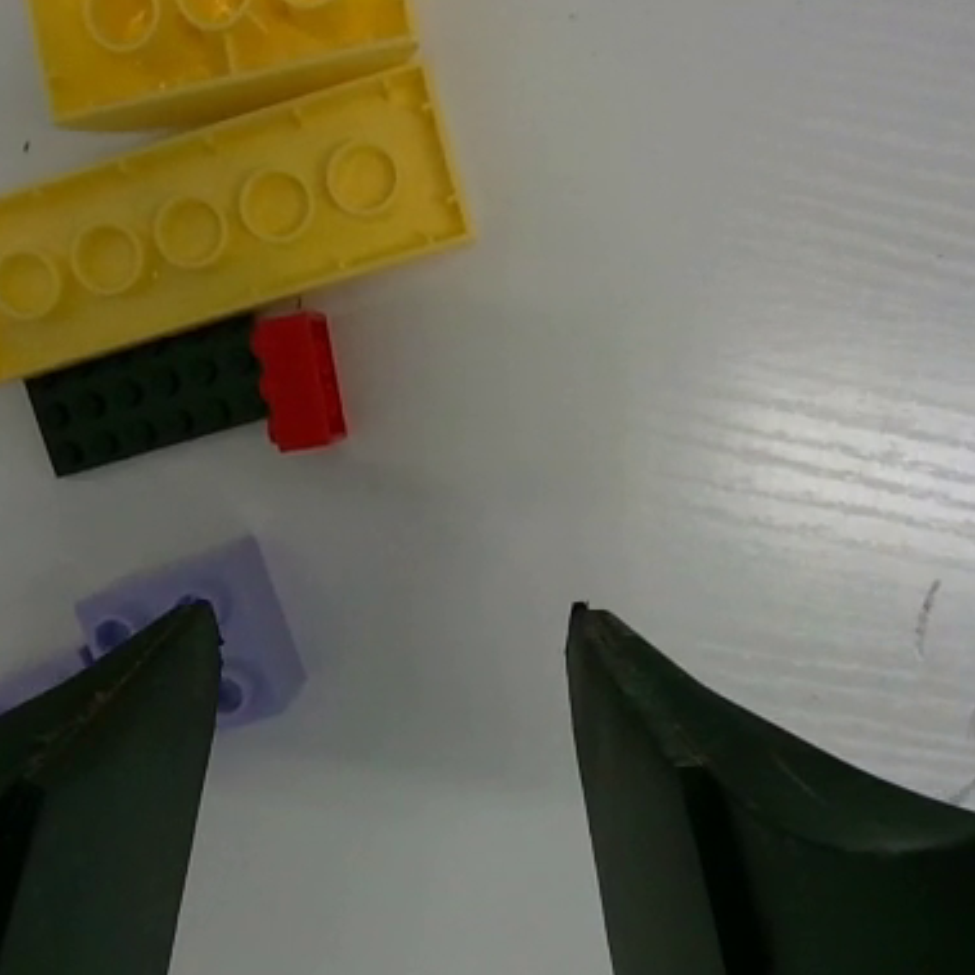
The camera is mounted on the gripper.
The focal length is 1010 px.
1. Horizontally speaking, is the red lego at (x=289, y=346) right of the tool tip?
Nope.
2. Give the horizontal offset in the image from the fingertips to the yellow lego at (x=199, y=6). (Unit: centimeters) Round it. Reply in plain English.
Measured left/right from the fingertips, the yellow lego at (x=199, y=6) sits 3 cm left.
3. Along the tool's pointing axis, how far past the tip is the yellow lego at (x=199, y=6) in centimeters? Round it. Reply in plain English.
In the gripper's forward direction, the gap from the tips to the yellow lego at (x=199, y=6) measures 9 cm.
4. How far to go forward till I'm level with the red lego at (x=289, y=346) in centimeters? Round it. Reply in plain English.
Projected onto the approach axis, the distance from the fingertips to the red lego at (x=289, y=346) comes to 5 cm.
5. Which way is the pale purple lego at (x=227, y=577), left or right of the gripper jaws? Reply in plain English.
From the hand's current position, the pale purple lego at (x=227, y=577) is to the left.
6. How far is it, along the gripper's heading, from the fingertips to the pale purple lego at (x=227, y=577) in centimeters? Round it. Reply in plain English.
Along the gripper's pointing direction, the pale purple lego at (x=227, y=577) lies ahead of the fingertips by 3 cm.
